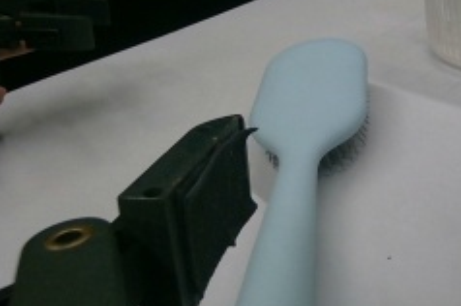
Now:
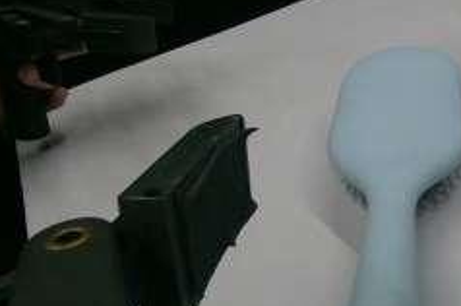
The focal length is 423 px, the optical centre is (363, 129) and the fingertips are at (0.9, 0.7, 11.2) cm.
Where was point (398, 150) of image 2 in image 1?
[305, 120]
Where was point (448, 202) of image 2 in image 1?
[353, 165]
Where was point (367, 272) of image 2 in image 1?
[271, 217]
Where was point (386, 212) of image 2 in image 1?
[291, 168]
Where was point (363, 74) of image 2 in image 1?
[282, 62]
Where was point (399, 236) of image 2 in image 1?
[301, 187]
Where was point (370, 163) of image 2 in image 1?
[282, 132]
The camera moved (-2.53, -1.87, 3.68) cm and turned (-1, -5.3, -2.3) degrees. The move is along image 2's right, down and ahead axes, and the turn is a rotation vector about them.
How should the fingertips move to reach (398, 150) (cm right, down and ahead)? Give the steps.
Match in image 1: (305, 120)
Lens distortion: small
Without the rotation = (305, 120) rotated by (1, 5.3, 2.3) degrees = (345, 111)
Parallax in x = 345 - 398 = -53 px
Pixels from centre = 345 - 363 = -18 px
Depth = (focal length · move right - pixels from centre · move ahead) / parallax = (423 · (-2.53) - (-18) · 3.68) / (-53) = (-1070.19 - (-66.24)) / (-53) = -1003.95 / (-53) = 18.9 cm
Right of the camera = (x - centre x) · depth / focal length = (398 - 363) · 18.9 / 423 = 1.6 cm
Down from the camera = (y - centre y) · depth / focal length = (150 - 129) · 18.9 / 423 = 0.9 cm
Offset = (right, down, depth) - fingertips = (1.6, 0.9, 18.9) - (0.9, 0.7, 11.2) = (0.7, 0.2, 7.7) cm
Between the fingers? no
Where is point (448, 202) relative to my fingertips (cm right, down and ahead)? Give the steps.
Match in image 1: (353, 165)
Lens distortion: small
Without the rotation = (353, 165) rotated by (1, 5.3, 2.3) degrees = (391, 158)
Parallax in x = 391 - 448 = -57 px
Pixels from centre = 391 - 363 = 28 px
Depth = (focal length · move right - pixels from centre · move ahead) / parallax = (423 · (-2.53) - 28 · 3.68) / (-57) = (-1070.19 - 103.04) / (-57) = -1173.23 / (-57) = 20.6 cm
Right of the camera = (x - centre x) · depth / focal length = (448 - 363) · 20.6 / 423 = 4.1 cm
Down from the camera = (y - centre y) · depth / focal length = (202 - 129) · 20.6 / 423 = 3.6 cm
Offset = (right, down, depth) - fingertips = (4.1, 3.6, 20.6) - (0.9, 0.7, 11.2) = (3.2, 2.9, 9.4) cm
Between the fingers? no
